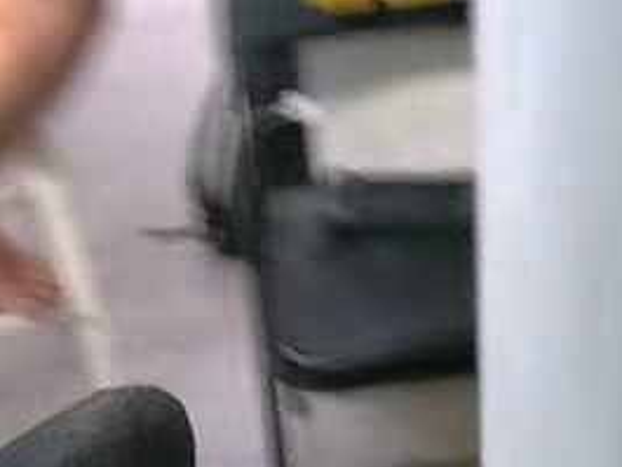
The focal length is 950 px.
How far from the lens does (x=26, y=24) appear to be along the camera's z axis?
36.51 inches

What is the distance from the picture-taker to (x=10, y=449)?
87mm

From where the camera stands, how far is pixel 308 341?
0.806 metres

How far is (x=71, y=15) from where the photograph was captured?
0.932m

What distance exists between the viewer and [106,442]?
8.5cm
